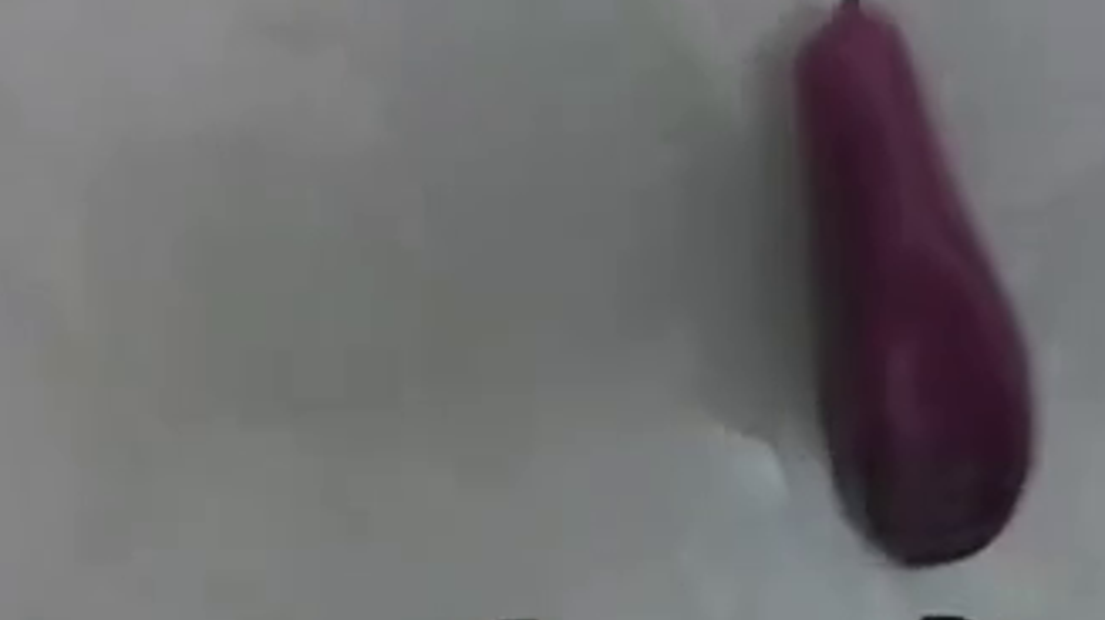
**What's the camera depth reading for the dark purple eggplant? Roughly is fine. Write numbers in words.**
twelve centimetres

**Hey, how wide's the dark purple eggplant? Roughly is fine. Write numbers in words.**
two centimetres

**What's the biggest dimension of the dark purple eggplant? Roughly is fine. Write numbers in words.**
six centimetres

